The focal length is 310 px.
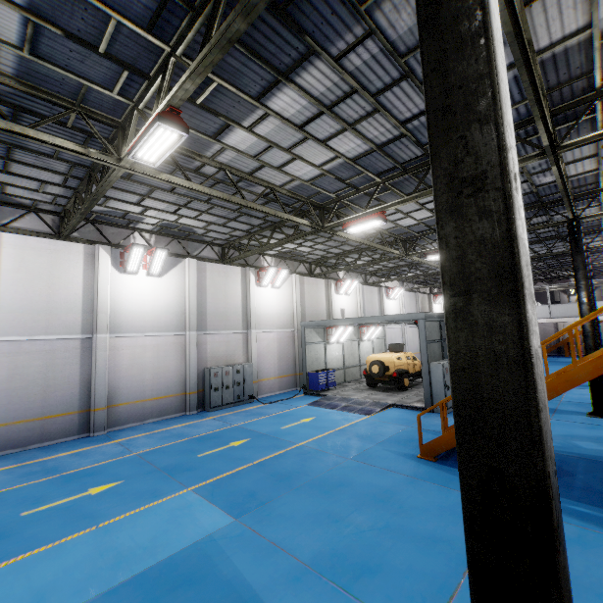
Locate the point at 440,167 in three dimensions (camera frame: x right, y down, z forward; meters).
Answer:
(0.92, -0.89, 2.06)

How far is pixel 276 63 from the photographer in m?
6.24

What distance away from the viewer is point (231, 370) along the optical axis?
17.3m

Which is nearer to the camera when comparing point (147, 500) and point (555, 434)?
point (147, 500)

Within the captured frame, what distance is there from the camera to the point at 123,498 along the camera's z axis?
302 inches

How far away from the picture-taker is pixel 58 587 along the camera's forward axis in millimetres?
4960

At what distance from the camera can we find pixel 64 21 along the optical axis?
5251 millimetres

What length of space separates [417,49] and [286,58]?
2516 millimetres

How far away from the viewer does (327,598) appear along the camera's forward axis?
14.9 feet

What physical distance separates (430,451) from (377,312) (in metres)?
21.7

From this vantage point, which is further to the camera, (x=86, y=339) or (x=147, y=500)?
(x=86, y=339)

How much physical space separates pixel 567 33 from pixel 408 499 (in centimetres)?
990

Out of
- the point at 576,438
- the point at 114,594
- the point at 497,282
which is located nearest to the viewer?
the point at 497,282

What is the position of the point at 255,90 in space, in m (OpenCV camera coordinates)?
(-1.02, -4.68, 6.92)

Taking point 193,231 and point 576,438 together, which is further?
point 193,231

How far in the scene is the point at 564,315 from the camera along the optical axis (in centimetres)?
2748

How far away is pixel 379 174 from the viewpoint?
10755 mm

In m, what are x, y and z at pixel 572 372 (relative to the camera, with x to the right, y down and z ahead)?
(6.08, 1.58, 7.04)

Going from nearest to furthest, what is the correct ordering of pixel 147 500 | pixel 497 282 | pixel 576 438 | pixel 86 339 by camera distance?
pixel 497 282, pixel 147 500, pixel 576 438, pixel 86 339

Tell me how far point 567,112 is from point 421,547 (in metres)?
10.7

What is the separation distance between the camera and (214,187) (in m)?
11.4

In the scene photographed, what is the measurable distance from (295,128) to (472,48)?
6.98 m

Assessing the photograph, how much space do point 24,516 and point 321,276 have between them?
66.7ft
